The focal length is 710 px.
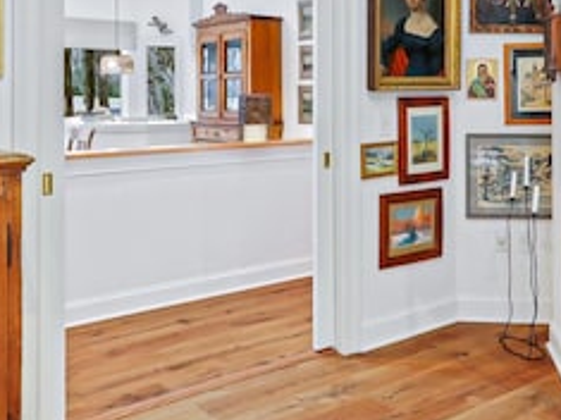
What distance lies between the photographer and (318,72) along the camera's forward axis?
3.64 metres

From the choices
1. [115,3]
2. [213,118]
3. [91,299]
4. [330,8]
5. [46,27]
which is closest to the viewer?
[46,27]

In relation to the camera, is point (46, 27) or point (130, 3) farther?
point (130, 3)

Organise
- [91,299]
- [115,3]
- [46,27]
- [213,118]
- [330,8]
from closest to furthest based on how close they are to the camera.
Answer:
[46,27], [330,8], [91,299], [213,118], [115,3]

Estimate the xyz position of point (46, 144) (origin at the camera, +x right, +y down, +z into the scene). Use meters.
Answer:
(-0.89, -0.28, 2.92)

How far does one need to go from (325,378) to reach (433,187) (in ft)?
3.89

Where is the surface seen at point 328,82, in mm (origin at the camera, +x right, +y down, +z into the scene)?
(251, -662, 3602)

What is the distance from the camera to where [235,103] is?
6.41m

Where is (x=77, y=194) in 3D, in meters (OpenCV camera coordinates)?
(-1.14, -0.12, 4.35)

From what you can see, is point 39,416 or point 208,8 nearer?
point 39,416

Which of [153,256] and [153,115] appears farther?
[153,115]

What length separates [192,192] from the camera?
477 cm

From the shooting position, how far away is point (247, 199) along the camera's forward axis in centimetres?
502

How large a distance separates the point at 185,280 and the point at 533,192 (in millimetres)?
2269

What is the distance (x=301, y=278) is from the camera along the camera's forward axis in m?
5.34

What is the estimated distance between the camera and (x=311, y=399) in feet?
10.8

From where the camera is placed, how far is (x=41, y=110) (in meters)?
2.87

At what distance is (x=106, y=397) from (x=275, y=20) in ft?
12.4

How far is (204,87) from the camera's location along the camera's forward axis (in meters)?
7.04

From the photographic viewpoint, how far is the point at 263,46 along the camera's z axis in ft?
20.2

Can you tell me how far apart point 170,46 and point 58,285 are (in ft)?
27.2

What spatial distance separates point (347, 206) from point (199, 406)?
1.14 meters

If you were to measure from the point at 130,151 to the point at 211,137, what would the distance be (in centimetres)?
233
